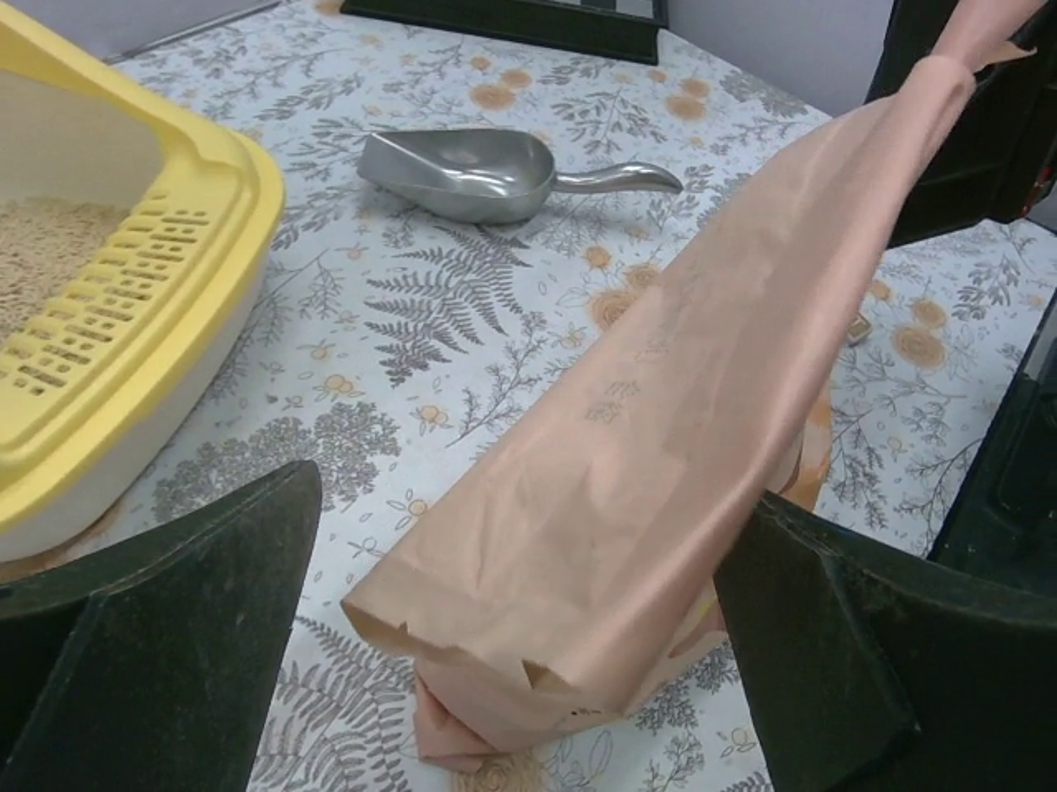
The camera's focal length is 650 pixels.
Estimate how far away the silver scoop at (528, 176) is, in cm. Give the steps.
Actual size ≈ 22.4 cm
Edge pixels: (360, 176), (673, 176)
Apparent size = 673 − 360 = 313 px
Depth = focal length × actual size ÷ apparent size = 650 × 22.4 ÷ 313 = 46.5 cm
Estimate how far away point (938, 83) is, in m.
0.142
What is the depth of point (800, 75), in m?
0.668
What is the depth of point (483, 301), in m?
0.438
